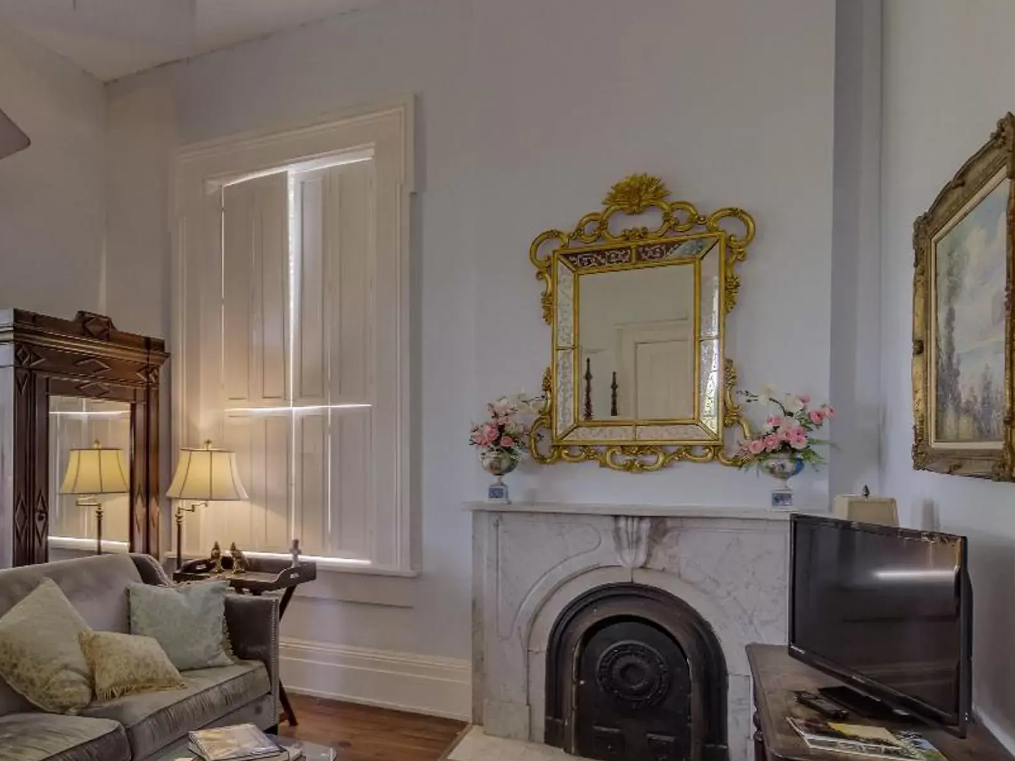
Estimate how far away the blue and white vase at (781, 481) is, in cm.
310.9
